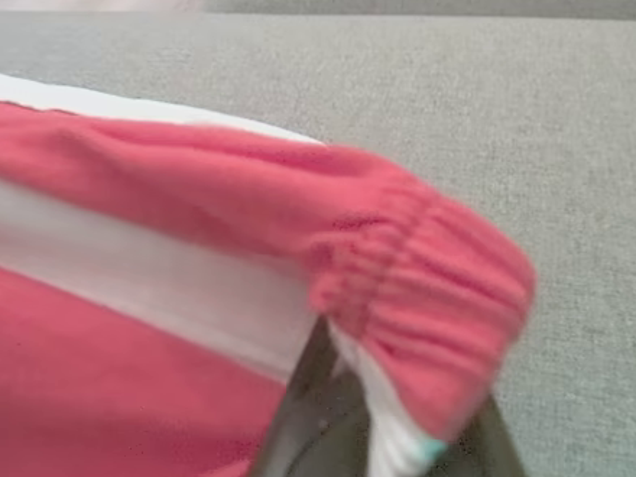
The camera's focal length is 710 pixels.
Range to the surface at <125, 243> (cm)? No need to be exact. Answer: 12 cm
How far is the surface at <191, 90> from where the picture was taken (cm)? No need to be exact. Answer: 30 cm
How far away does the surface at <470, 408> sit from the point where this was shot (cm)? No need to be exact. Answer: 7 cm
